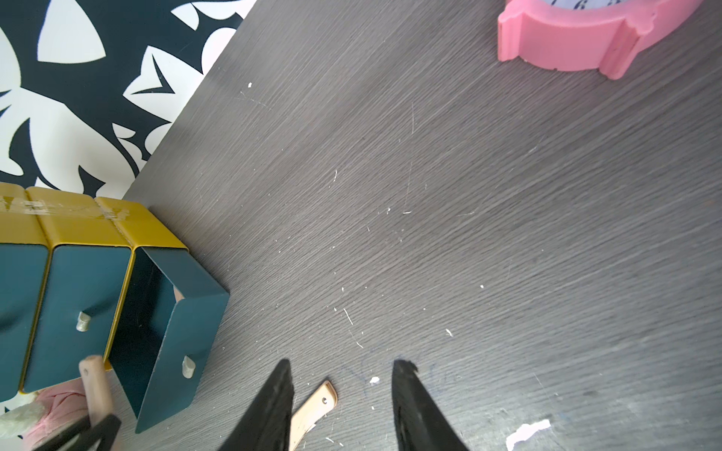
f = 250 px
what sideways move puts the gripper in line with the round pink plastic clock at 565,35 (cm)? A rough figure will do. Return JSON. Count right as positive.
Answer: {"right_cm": 13}
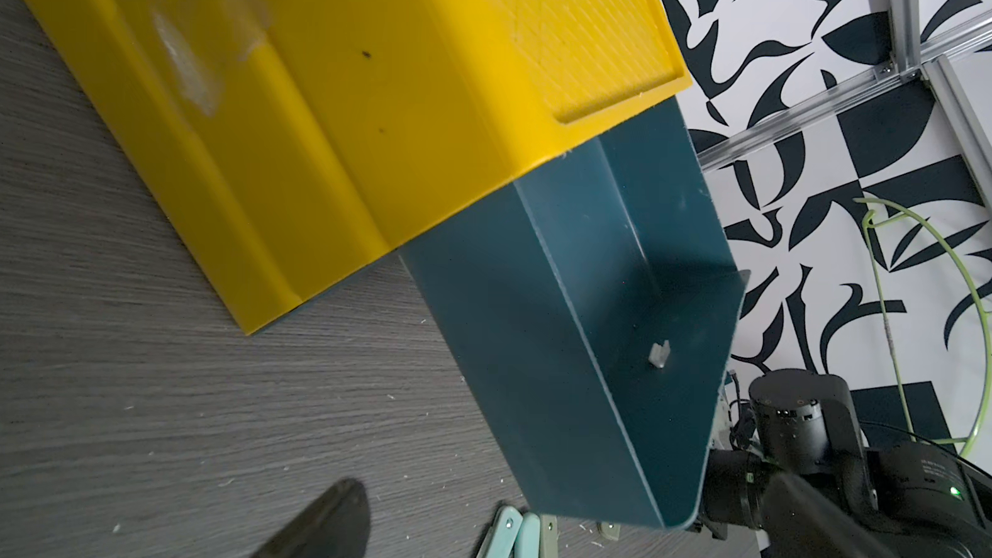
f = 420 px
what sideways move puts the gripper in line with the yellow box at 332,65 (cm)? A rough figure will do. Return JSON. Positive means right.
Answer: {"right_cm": -7}
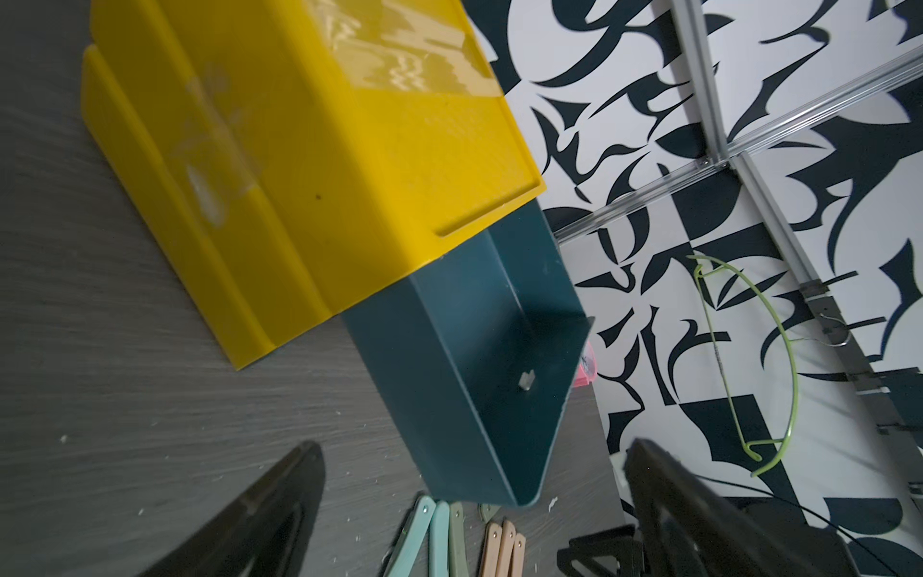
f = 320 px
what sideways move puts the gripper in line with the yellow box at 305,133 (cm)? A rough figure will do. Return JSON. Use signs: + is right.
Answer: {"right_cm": -7}
